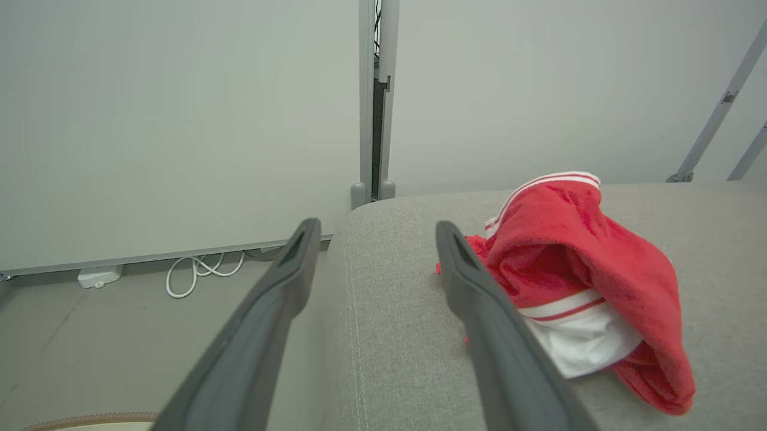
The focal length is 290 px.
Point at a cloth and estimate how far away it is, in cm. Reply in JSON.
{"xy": [587, 279], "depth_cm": 20.2}
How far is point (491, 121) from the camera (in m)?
0.739
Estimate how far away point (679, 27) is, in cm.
68.7
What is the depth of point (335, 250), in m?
0.444
